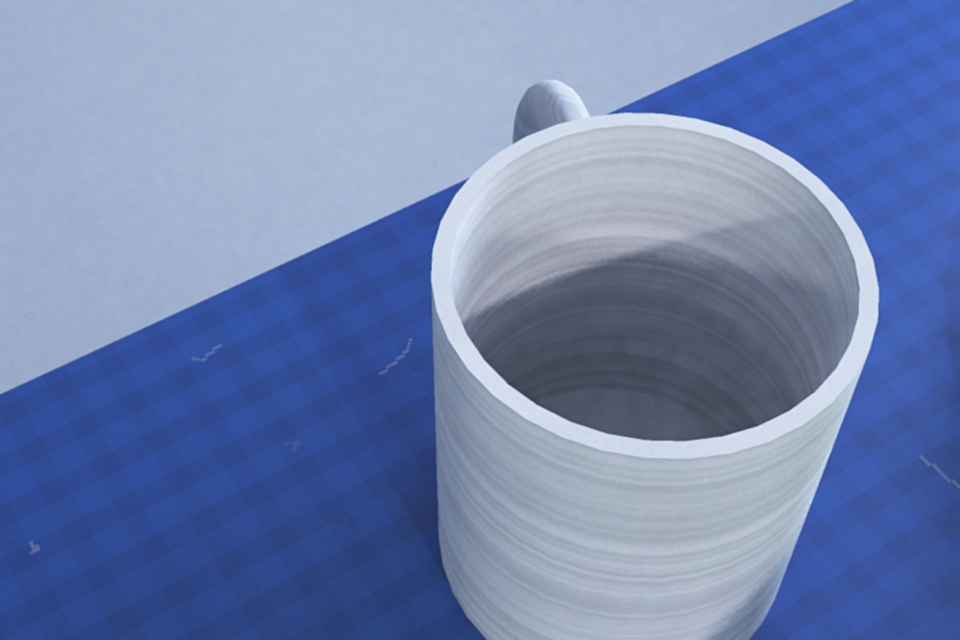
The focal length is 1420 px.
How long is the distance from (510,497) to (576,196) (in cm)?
6.1

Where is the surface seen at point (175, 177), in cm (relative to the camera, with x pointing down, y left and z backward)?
(-14.2, 30.4, -142.0)

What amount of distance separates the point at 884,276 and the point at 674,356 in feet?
0.235

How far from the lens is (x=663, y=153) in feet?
0.843

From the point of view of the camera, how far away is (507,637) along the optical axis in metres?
0.276

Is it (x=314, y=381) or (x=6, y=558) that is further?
(x=314, y=381)

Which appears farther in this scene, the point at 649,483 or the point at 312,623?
the point at 312,623

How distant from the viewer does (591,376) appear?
313 mm

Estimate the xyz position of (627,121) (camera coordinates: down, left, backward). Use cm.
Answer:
(-3.5, -2.6, -25.2)

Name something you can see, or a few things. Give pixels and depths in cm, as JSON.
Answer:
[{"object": "mug", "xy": [641, 341], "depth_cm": 30.2}]

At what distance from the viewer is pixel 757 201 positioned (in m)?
0.256

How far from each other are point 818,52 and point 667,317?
0.134 m

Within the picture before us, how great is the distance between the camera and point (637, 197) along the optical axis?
0.875 ft

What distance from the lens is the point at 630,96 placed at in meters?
1.496

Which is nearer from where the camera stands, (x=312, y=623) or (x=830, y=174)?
(x=312, y=623)

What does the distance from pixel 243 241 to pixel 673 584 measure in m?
1.163

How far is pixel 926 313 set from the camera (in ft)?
1.101

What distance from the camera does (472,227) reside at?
0.246m
